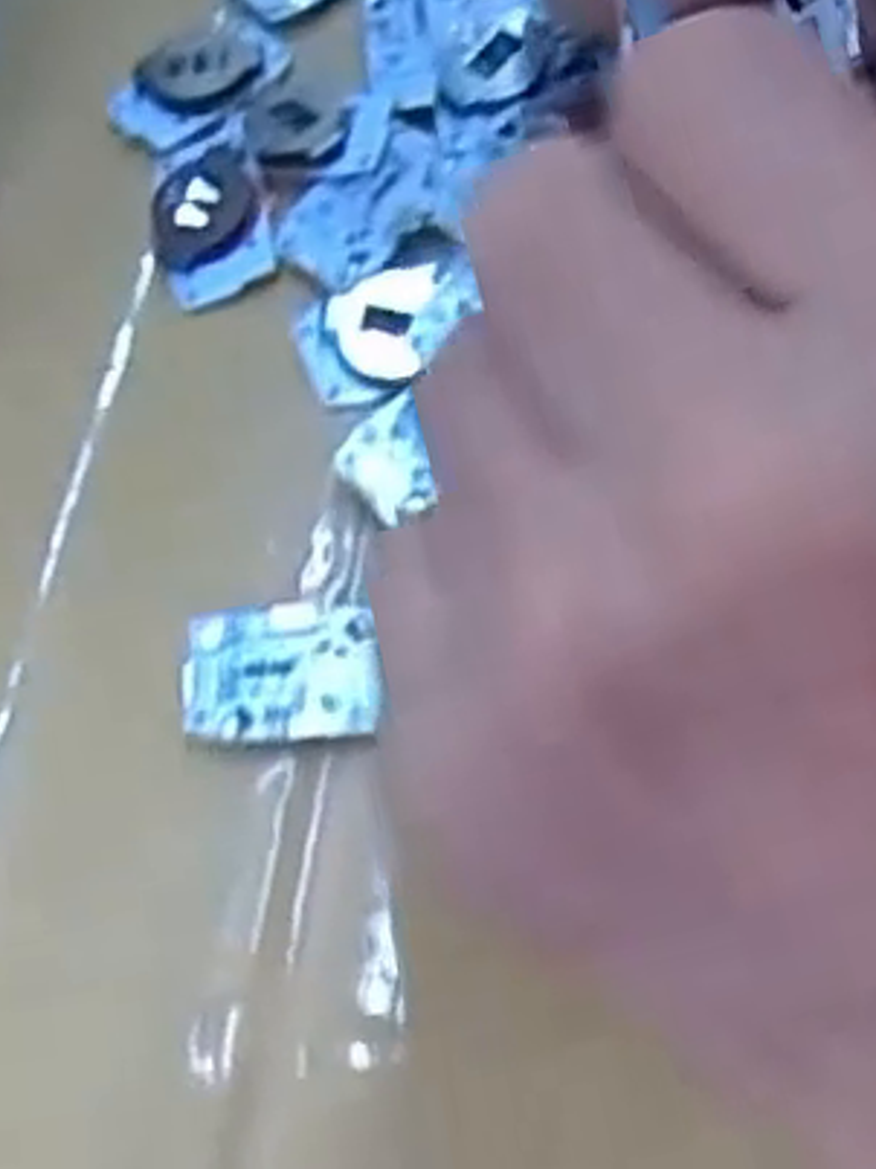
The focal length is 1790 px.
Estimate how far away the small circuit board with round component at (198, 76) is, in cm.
29.6
